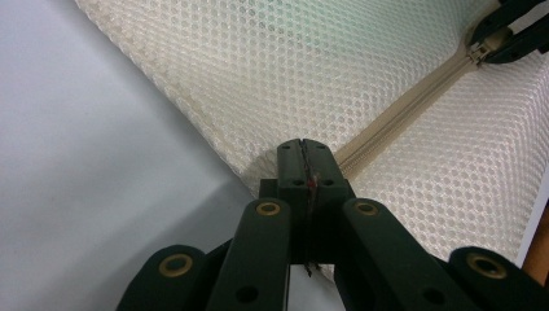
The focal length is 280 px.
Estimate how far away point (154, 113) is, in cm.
11.2
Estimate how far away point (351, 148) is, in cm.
11.9
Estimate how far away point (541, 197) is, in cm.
15.1
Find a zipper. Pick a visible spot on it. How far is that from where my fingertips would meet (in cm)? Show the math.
Where the fingertips would meet: at (300, 171), depth ≈ 11.2 cm
Zipper: at (355, 156), depth ≈ 11.5 cm
Forward = object depth - fingertip depth = 11.5 - 11.2 = 0.3 cm
Right of the fingertips ≈ 2.3 cm
Down from the fingertips ≈ -0.6 cm
Distance = sqrt(forward^2 + right^2 + down^2) = sqrt(0.3^2 + 2.3^2 + (-0.6)^2) = 2.4 cm
